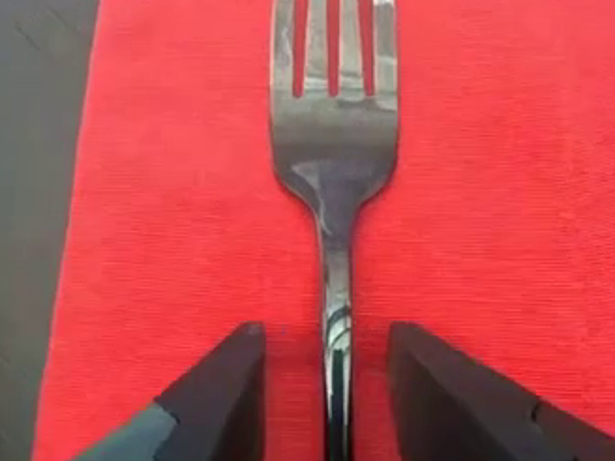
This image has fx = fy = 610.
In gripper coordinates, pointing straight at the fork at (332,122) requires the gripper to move up.
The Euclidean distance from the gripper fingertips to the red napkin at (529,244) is 4.0cm.
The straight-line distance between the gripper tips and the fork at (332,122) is 4.5cm.
